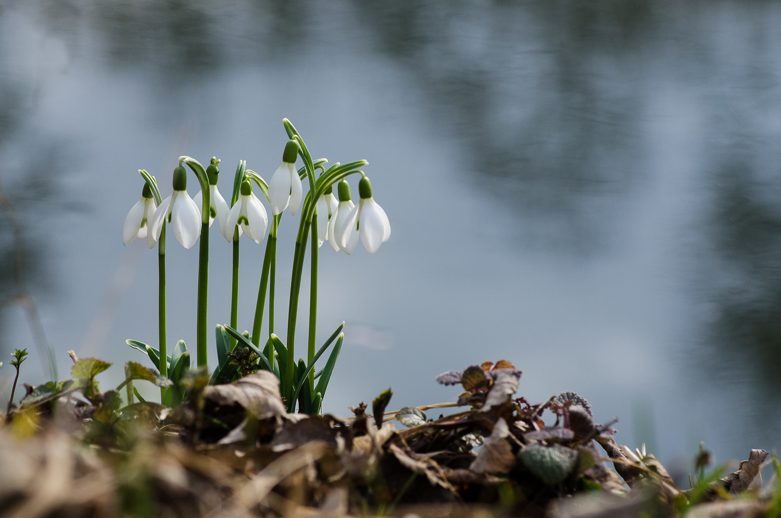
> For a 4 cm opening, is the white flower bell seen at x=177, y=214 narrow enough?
yes
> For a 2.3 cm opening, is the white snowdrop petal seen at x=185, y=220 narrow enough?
yes
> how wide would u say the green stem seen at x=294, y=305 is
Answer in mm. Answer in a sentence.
The width of the green stem seen at x=294, y=305 is 3 mm.
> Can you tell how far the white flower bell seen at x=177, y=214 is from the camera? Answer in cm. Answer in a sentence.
From the lens, the white flower bell seen at x=177, y=214 is about 26.5 cm away.
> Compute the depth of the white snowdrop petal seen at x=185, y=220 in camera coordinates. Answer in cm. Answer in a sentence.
The camera is separated from the white snowdrop petal seen at x=185, y=220 by 26.5 cm.
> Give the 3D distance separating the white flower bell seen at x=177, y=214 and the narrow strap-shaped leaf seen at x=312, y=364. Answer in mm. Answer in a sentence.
Measured point to point, the white flower bell seen at x=177, y=214 and the narrow strap-shaped leaf seen at x=312, y=364 are 79 mm apart.
